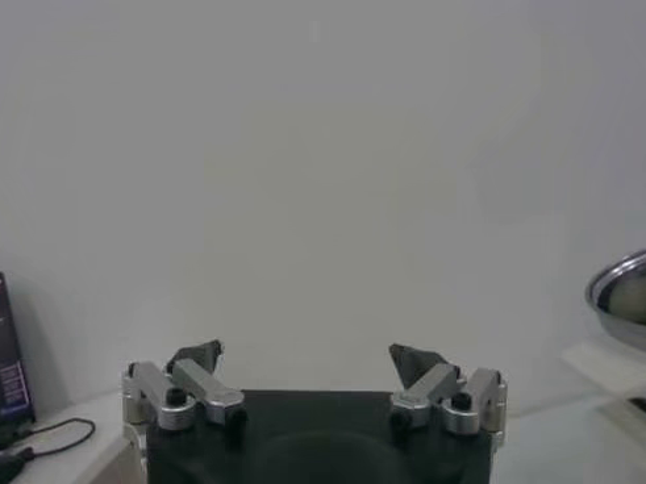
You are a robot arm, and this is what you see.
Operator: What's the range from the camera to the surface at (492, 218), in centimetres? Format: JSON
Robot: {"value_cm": 64.3}
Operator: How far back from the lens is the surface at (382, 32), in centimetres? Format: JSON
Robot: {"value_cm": 64.1}
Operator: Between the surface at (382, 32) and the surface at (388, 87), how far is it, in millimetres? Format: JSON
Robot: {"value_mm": 80}
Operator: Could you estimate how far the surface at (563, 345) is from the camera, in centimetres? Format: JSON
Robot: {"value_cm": 64.7}
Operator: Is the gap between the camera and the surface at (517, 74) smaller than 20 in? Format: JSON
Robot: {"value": false}
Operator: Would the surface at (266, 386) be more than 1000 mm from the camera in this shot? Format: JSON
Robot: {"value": false}
